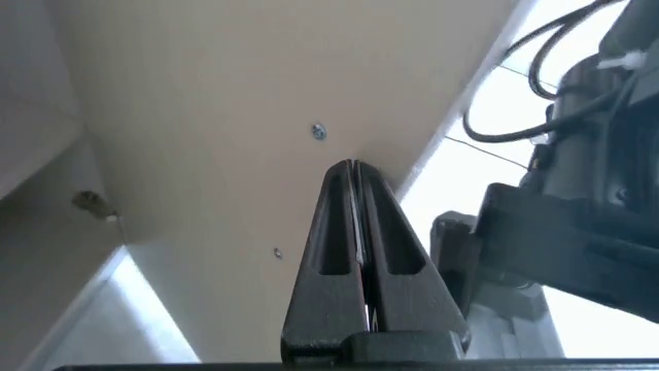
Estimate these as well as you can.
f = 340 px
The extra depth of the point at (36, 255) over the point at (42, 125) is 16.3 cm.
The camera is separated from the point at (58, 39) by 38.1 cm.
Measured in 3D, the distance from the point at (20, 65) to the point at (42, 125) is 7.5 cm.
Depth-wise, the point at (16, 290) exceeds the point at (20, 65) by 15.5 cm.
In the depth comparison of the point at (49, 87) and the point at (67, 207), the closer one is the point at (49, 87).
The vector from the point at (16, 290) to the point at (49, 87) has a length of 36.9 cm.
